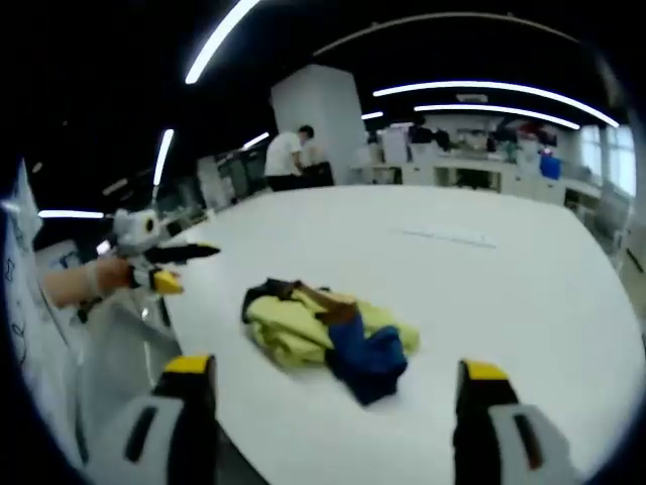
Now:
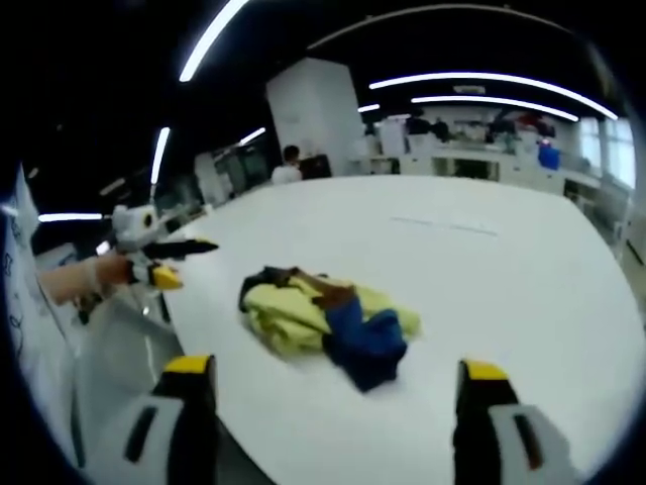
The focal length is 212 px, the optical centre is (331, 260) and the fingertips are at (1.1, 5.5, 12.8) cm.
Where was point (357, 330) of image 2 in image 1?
[359, 346]
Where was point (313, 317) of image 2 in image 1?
[316, 333]
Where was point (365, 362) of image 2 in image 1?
[367, 378]
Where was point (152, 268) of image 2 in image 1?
[154, 272]
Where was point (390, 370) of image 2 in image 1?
[390, 385]
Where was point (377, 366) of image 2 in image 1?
[377, 382]
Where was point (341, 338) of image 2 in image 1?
[344, 354]
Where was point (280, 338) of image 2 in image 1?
[282, 352]
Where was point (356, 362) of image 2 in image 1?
[358, 377]
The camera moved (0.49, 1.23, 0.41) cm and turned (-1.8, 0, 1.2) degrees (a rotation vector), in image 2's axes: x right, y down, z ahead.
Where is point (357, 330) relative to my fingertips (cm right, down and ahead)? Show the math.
Same point in image 1: (359, 346)
Lens distortion: small
Corrected for the turn = (359, 346) rotated by (1.8, 0, -1.2) degrees = (360, 338)
Disparity in y = 338 − 330 = 8 px, too small to triangulate
Depth by eye ≈ 20.9 cm
Right of the camera ≈ 2.6 cm
Down from the camera ≈ 7.2 cm
Offset = (right, down, depth) − fingertips = (2.6, 7.2, 20.9) − (1.1, 5.5, 12.8) = (1.5, 1.7, 8.1) cm
Between the fingers? no
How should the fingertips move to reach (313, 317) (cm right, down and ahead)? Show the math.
Same point in image 1: (316, 333)
Lens distortion: small
Corrected for the turn = (316, 333) rotated by (1.8, 0, -1.2) degrees = (318, 326)
Disparity in y = 326 − 317 = 9 px, too small to triangulate
Depth by eye ≈ 24.3 cm
Right of the camera ≈ -2.2 cm
Down from the camera ≈ 6.8 cm
Offset = (right, down, depth) − fingertips = (-2.2, 6.8, 24.3) − (1.1, 5.5, 12.8) = (-3.3, 1.3, 11.5) cm
Between the fingers? no
